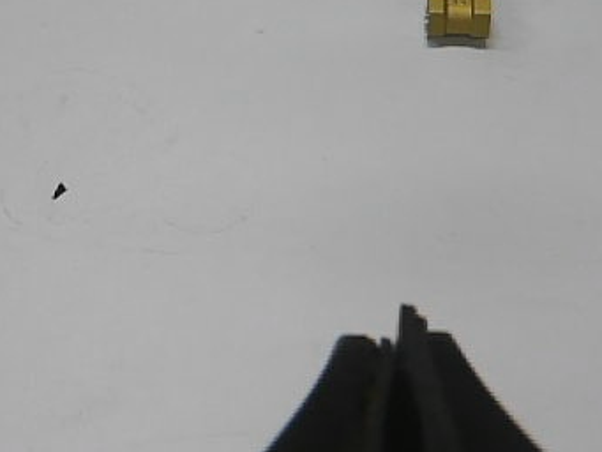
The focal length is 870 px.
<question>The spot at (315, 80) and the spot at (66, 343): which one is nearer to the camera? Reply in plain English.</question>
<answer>Depth-wise, of the spot at (315, 80) and the spot at (66, 343), the nearer is the spot at (66, 343).</answer>
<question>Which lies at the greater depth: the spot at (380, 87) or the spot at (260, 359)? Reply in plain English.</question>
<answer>Of the spot at (380, 87) and the spot at (260, 359), the more distant from the viewpoint is the spot at (380, 87).</answer>
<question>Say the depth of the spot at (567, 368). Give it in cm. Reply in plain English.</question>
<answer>By my estimate, the spot at (567, 368) is 34.6cm from the camera.</answer>
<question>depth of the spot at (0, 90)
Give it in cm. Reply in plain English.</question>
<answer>The spot at (0, 90) has a depth from the camera of 44.6cm.</answer>
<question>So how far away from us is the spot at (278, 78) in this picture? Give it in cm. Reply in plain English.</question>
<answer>Along the camera's viewing axis, the spot at (278, 78) is 44.8cm out.</answer>
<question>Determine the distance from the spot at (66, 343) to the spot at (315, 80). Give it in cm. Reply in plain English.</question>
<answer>Taking depth into account, the spot at (66, 343) and the spot at (315, 80) are 17.8cm apart.</answer>
